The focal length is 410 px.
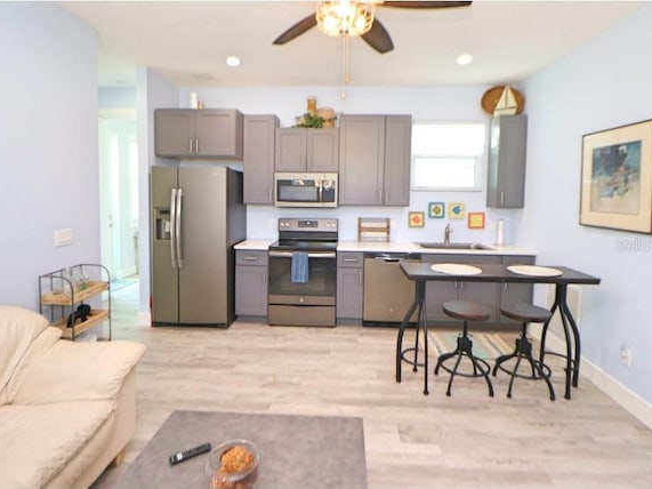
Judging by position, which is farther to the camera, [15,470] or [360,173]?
[360,173]

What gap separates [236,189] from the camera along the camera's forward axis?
4660 mm

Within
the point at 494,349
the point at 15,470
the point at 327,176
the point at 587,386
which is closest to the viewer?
the point at 15,470

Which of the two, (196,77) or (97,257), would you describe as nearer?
(97,257)

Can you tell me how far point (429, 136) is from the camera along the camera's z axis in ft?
16.2

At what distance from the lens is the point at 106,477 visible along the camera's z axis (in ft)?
6.75

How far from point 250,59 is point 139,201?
1872 mm

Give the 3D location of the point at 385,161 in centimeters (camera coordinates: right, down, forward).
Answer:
(66, -92, 463)

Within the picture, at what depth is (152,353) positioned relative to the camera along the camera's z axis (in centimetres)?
370

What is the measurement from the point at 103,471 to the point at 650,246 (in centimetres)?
342

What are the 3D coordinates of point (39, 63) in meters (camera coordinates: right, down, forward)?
(-1.88, -1.19, 2.68)

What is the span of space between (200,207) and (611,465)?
149 inches

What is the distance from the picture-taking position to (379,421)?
2.64 meters

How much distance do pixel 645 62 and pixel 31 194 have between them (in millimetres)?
4101

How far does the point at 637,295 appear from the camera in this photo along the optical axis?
9.26 feet

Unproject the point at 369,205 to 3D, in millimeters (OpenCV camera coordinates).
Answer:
(492, -448, 4722)

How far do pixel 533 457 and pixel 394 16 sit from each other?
2965 millimetres

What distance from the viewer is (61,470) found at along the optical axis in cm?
159

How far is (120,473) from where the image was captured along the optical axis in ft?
6.87

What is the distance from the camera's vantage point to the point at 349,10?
1887 millimetres

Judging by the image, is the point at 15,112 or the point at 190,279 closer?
the point at 15,112

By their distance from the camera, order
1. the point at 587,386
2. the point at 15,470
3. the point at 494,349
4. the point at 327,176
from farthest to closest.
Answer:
the point at 327,176 > the point at 494,349 > the point at 587,386 > the point at 15,470

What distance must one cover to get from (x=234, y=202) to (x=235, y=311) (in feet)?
3.94
